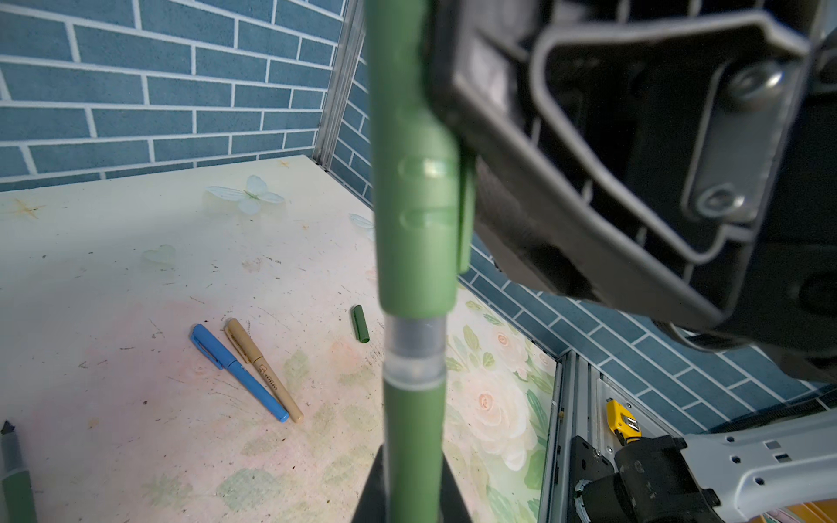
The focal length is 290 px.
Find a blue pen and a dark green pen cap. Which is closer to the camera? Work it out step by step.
Blue pen: at (207, 344), depth ≈ 30.8 cm
Dark green pen cap: at (358, 320), depth ≈ 41.7 cm
Depths: 30.8 < 41.7
Closer to the camera: blue pen
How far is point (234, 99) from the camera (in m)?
0.475
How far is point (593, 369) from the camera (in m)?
0.603
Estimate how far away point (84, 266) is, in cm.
31.4
